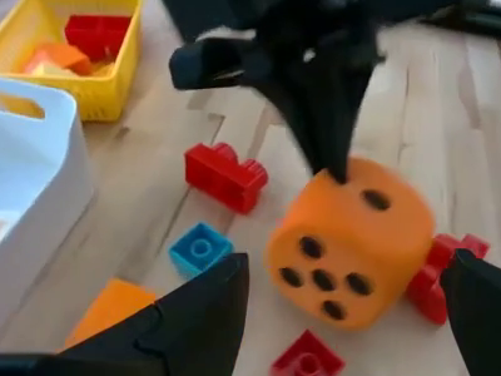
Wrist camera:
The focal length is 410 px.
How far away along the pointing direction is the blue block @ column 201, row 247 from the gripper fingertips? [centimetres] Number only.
15.9
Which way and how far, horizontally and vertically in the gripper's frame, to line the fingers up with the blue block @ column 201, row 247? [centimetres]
8.7 left, 7.6 down
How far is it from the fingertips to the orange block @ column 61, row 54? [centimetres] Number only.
40.5
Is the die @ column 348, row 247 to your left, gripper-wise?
No.
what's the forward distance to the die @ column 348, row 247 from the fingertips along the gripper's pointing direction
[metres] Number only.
0.097
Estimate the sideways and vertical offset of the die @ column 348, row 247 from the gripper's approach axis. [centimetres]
1.0 right, 4.4 down
